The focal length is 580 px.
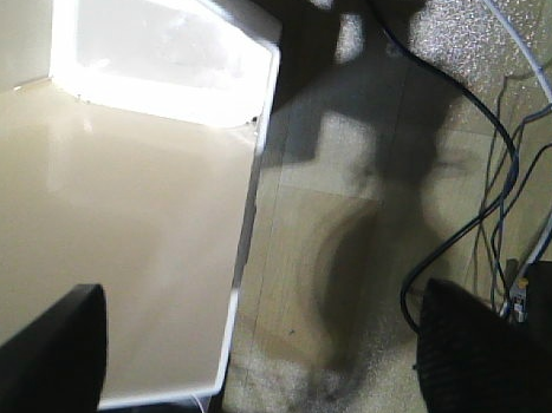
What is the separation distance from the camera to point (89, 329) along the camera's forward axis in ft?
0.299

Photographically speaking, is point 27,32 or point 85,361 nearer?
point 85,361

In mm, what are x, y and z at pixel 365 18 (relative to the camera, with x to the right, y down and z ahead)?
(108, -226, 692)

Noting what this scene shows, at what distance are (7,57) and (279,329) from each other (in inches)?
19.46

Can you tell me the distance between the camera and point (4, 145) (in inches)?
19.60

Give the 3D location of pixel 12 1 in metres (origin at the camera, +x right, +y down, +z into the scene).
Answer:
(-0.251, -0.196, 0.547)

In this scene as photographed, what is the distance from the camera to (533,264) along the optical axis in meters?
0.764

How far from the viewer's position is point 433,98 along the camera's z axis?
0.722 meters

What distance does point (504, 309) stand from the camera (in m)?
0.765

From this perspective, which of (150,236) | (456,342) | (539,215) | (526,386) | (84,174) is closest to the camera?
(526,386)

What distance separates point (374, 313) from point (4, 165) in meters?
0.536

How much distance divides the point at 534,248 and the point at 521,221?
3.9 centimetres

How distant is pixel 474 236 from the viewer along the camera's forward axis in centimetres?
77.1

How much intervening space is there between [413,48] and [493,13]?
3.92 inches

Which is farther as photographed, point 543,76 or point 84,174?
point 543,76

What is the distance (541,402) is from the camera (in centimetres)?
7.8

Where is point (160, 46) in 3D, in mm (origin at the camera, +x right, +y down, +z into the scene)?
(-140, -195, 699)

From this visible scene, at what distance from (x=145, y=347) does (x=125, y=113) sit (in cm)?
44.4

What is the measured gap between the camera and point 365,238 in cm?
78.2

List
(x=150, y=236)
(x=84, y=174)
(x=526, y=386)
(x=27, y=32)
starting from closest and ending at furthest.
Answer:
(x=526, y=386)
(x=150, y=236)
(x=84, y=174)
(x=27, y=32)

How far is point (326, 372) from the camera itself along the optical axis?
849mm

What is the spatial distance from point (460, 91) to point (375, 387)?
0.435 metres

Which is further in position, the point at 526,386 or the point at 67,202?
the point at 67,202
